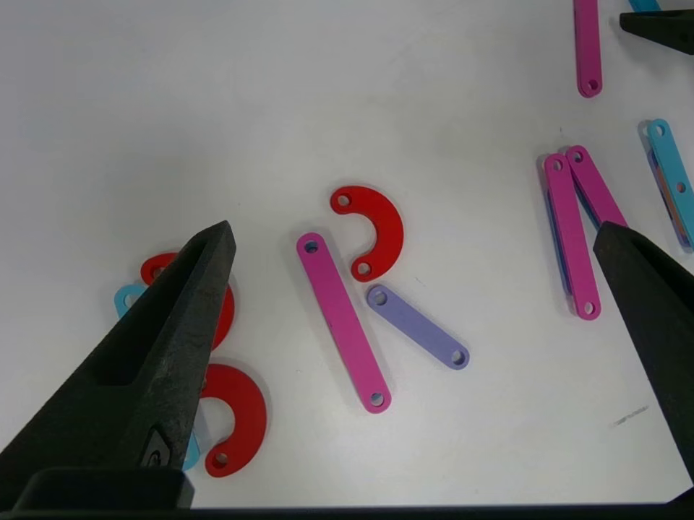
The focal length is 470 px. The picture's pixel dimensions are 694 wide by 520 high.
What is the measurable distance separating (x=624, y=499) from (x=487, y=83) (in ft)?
1.111

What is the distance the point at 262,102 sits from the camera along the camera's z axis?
1.102ft

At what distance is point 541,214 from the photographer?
0.352 m

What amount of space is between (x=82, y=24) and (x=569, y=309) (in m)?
0.404

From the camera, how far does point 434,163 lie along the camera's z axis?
0.346 metres

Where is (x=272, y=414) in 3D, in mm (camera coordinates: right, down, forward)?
(-49, 103, 316)

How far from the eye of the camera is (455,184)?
1.137 feet

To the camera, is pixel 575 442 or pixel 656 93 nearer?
pixel 575 442

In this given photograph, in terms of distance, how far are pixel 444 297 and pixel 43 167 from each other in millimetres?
283

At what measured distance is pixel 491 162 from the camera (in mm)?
352

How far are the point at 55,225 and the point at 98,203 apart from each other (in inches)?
1.15

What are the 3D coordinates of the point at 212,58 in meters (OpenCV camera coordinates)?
(-0.094, -0.142, 0.335)

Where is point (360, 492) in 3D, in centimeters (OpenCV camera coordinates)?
(1.0, 15.9, 31.8)

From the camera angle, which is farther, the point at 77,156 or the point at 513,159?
the point at 513,159

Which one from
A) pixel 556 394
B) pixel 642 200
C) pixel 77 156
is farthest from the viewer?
pixel 642 200

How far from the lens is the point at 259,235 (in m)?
0.326

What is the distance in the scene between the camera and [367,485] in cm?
31.8

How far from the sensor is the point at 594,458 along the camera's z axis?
1.113 ft

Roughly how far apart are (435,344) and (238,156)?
0.192 meters

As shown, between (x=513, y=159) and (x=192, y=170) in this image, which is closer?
(x=192, y=170)

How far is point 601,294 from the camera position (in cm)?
35.3

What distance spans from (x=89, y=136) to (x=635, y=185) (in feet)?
1.350

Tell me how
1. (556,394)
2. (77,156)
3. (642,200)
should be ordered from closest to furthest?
(77,156), (556,394), (642,200)
